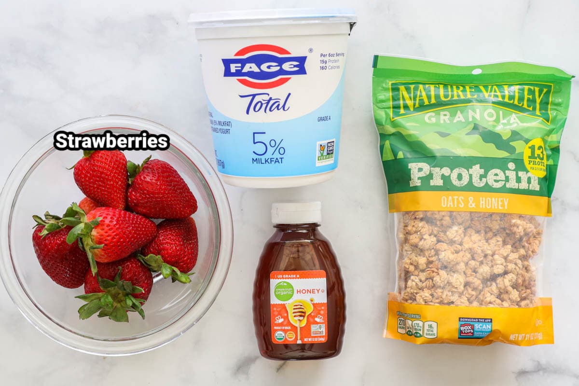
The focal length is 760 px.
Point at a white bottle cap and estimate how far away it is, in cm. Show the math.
Location: (296, 212)
Opposite edges: (271, 213), (321, 211)
Span in the image = √((321 - 271)² + (213 - 211)²) = 50 px
True span ≈ 4.5 cm
Depth = focal length · true span / span in the image = 760 · 4.5 / 50 = 68.4 cm
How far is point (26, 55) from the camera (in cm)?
71.6
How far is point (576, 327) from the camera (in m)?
0.728
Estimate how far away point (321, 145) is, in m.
0.629
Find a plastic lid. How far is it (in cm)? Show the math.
Location: (273, 17)
Opposite edges: (188, 20), (354, 14)
Span in the image = √((354 - 188)² + (20 - 14)²) = 166 px
True span ≈ 12.9 cm
Depth = focal length · true span / span in the image = 760 · 12.9 / 166 = 59.1 cm
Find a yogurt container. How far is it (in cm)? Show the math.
Location: (274, 92)
Opposite edges: (272, 10), (278, 186)
Span in the image = √((278 - 272)² + (186 - 10)²) = 176 px
True span ≈ 14.2 cm
Depth = focal length · true span / span in the image = 760 · 14.2 / 176 = 61.3 cm
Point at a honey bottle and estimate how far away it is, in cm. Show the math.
Location: (298, 288)
Opposite edges: (296, 202), (300, 359)
Span in the image = √((300 - 296)² + (359 - 202)²) = 157 px
True span ≈ 14.2 cm
Depth = focal length · true span / span in the image = 760 · 14.2 / 157 = 68.7 cm
